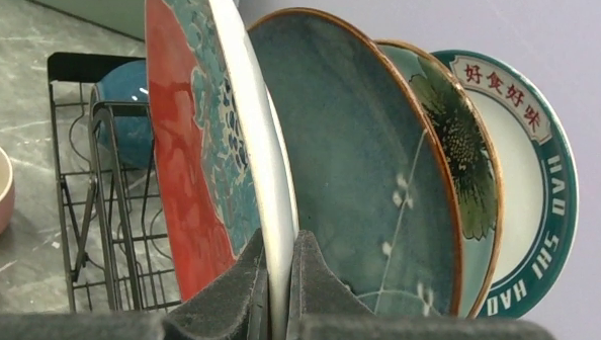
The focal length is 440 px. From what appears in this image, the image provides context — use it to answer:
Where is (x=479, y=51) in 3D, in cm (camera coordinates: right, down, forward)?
(23.1, -15.3, 56.8)

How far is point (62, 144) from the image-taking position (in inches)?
20.18

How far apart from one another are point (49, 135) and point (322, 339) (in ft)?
1.849

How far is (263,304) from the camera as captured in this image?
8.3 cm

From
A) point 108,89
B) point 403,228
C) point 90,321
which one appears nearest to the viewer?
point 90,321

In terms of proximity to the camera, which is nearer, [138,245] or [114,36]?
[138,245]

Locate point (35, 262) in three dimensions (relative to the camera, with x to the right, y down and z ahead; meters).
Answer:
(-0.269, 0.094, 0.443)

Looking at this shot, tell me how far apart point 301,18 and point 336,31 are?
0.088 feet

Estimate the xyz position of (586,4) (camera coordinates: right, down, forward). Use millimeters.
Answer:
(314, -182, 481)

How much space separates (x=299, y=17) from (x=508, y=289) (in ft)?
0.698

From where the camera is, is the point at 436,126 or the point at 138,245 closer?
the point at 436,126

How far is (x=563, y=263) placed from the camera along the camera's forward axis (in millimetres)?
242

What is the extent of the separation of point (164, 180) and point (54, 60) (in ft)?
0.960

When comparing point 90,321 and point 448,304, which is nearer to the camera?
point 90,321

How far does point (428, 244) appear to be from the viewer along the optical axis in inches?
6.95

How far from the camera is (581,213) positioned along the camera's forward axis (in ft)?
1.917

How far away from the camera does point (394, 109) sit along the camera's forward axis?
0.177m

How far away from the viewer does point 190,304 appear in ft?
0.276

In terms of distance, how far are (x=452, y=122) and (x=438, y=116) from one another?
0.013 metres

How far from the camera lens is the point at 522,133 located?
0.274 meters

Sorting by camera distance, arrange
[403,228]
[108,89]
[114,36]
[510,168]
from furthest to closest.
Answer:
[114,36] → [108,89] → [510,168] → [403,228]

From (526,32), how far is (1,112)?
2.030ft

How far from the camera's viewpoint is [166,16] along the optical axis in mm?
216
